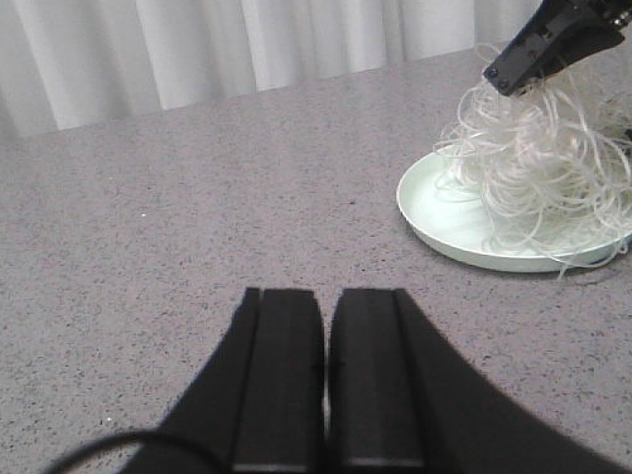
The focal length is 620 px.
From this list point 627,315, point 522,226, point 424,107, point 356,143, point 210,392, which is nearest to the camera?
point 210,392

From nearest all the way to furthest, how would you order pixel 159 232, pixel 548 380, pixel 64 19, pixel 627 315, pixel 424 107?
1. pixel 548 380
2. pixel 627 315
3. pixel 159 232
4. pixel 424 107
5. pixel 64 19

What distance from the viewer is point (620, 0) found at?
334 mm

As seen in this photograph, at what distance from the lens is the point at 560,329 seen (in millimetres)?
369

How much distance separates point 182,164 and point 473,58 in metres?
0.409

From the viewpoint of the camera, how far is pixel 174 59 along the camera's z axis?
787 mm

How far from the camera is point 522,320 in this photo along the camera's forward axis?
1.244 ft

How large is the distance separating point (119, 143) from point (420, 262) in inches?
17.50

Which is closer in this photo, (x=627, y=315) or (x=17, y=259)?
(x=627, y=315)

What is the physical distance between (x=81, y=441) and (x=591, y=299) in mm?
310

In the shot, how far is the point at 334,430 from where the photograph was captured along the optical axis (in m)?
0.086

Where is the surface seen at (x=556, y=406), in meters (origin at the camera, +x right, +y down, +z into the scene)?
(0.124, 0.087, 0.325)

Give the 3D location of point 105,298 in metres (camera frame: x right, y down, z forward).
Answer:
(-0.156, 0.045, 0.471)

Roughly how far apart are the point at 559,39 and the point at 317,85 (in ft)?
1.571

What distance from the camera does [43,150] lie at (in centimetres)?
75.3

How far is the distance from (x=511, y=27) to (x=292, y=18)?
1.030 ft

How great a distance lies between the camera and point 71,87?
787 mm

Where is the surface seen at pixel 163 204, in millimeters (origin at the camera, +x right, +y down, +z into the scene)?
(-143, -30, 582)

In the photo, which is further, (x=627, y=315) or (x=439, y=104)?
(x=439, y=104)

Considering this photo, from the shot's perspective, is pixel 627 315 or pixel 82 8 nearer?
pixel 627 315

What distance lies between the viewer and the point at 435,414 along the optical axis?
7.7 cm

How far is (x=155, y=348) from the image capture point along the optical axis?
41.2cm

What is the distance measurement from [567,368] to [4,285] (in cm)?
42.1
